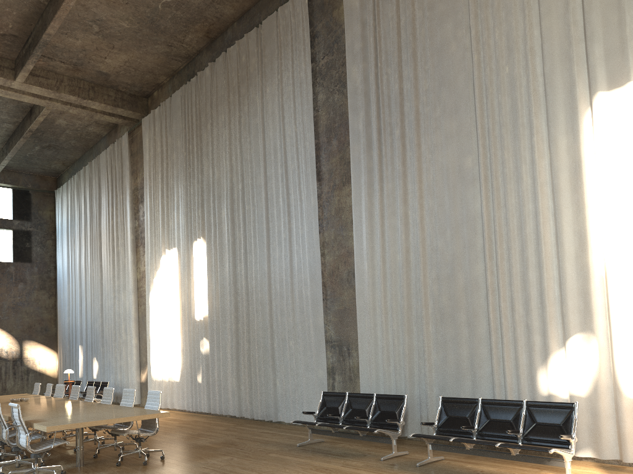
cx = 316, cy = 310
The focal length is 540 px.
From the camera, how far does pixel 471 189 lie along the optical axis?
7815 millimetres

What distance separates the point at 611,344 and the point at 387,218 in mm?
3938

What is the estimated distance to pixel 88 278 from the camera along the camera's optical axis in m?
19.8

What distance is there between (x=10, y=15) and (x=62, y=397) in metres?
8.69

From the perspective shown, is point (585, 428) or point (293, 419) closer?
point (585, 428)

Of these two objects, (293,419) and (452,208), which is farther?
(293,419)

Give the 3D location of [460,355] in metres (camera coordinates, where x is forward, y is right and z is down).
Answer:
(7.91, 2.09, 0.65)

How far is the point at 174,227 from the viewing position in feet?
48.4

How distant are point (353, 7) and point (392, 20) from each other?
1140mm

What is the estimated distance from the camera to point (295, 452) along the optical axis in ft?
26.8

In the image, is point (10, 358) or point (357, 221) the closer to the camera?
point (357, 221)

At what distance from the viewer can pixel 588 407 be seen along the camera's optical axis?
658 cm

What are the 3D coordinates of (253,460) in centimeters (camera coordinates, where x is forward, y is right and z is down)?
(775, -90, 214)

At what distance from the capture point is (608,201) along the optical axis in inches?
251

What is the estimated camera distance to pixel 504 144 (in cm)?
741

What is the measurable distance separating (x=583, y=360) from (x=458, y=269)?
216cm

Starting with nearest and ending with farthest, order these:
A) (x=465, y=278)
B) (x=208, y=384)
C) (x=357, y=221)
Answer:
(x=465, y=278), (x=357, y=221), (x=208, y=384)

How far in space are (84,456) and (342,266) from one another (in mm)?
5397

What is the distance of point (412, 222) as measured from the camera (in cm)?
869

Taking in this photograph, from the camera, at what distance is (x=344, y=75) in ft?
33.0

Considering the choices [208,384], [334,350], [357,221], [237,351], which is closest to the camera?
[357,221]

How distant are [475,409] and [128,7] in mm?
11471

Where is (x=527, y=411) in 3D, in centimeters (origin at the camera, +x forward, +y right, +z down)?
(635, 247, 118)
